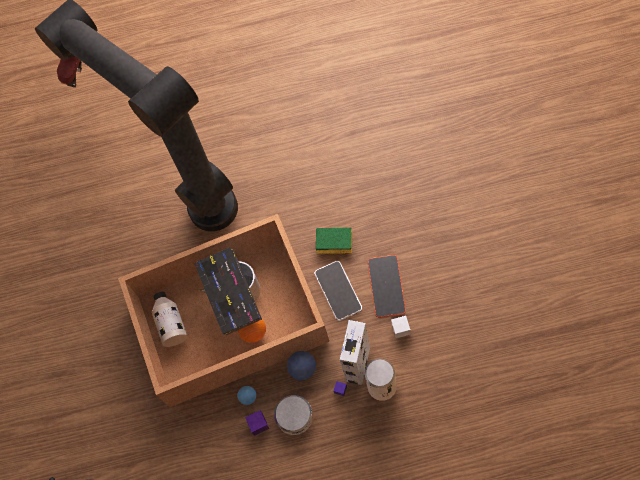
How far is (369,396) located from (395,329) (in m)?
0.163

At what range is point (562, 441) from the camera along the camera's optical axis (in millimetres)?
2021

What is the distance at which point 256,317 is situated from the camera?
82.11 inches

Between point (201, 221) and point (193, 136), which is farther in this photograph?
point (201, 221)

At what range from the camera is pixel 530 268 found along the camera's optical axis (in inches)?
86.06

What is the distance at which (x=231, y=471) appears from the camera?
6.792 feet

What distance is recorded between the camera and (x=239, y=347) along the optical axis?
2180 millimetres

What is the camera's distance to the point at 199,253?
2.175 m

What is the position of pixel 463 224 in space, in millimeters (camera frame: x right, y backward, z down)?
(348, -2248, -38)

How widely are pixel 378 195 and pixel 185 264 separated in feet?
1.657

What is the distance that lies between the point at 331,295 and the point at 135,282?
463 mm

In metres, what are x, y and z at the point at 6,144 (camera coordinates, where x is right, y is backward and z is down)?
(-0.838, -2.477, -0.255)

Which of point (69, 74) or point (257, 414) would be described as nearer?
point (257, 414)

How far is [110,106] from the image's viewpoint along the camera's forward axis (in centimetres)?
249.1

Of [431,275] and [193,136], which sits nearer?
[193,136]

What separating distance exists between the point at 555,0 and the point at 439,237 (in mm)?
757

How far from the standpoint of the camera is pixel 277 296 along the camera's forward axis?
7.287 ft

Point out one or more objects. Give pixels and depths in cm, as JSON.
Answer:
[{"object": "bottle", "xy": [168, 321], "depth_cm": 216.0}, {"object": "ball", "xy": [246, 395], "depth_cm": 209.2}]
